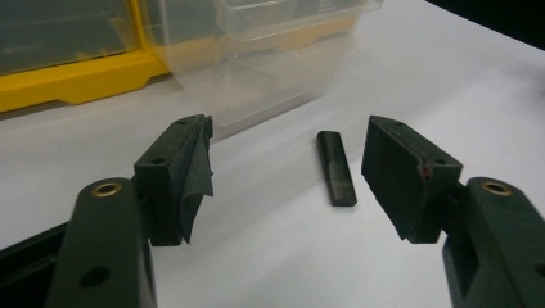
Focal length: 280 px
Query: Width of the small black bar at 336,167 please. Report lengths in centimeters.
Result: 1.8 cm
